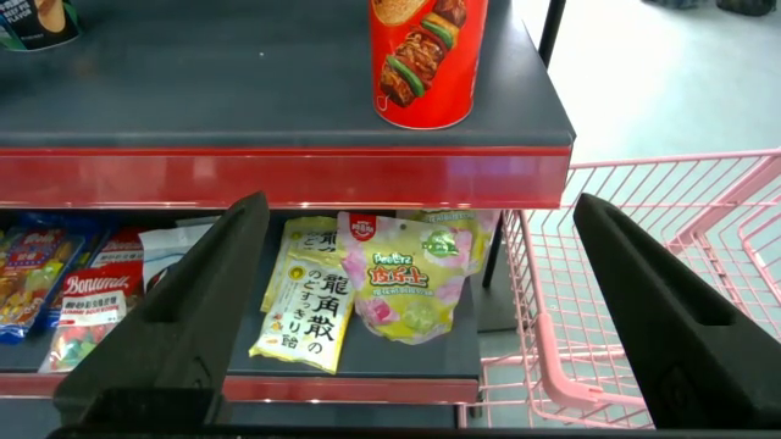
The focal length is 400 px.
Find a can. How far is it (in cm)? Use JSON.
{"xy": [427, 31], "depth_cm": 20.1}
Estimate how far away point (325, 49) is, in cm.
32.8
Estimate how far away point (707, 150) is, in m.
1.748
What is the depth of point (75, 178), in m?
0.258
